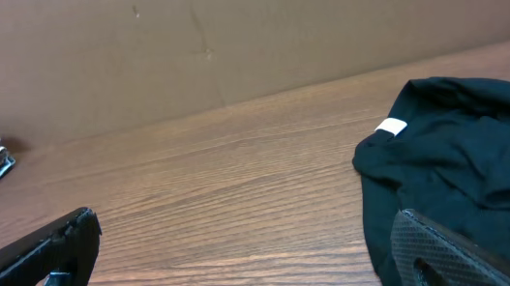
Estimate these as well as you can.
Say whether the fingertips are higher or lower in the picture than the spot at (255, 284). higher
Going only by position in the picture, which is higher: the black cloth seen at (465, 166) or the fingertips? the black cloth seen at (465, 166)
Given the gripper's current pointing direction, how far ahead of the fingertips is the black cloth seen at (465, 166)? 171 mm
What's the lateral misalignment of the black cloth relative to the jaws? right by 204 mm
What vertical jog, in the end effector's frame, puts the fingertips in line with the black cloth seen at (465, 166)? down by 96 mm
